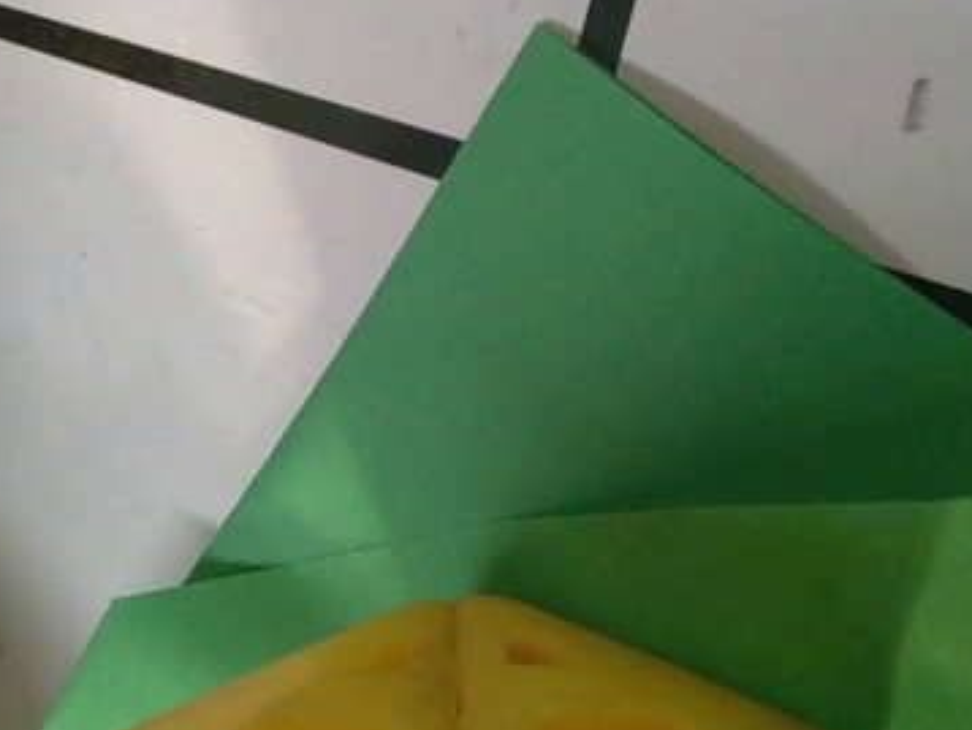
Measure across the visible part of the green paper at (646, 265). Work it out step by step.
Physical span: about 3.3 cm
Opposite edges: (628, 90), (673, 506)
Span in the image = sqrt((673 - 628)^2 + (506 - 90)^2) = 418 px
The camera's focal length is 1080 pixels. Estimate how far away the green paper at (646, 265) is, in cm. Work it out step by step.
Distance from the camera = focal length * physical span / span in the image = 1080 * 3.3 / 418 = 8.5 cm
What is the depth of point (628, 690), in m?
0.072
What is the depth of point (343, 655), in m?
0.079
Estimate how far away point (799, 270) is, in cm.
7.8
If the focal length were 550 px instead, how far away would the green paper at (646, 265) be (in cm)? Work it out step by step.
Distance from the camera = focal length * physical span / span in the image = 550 * 3.3 / 418 = 4.3 cm
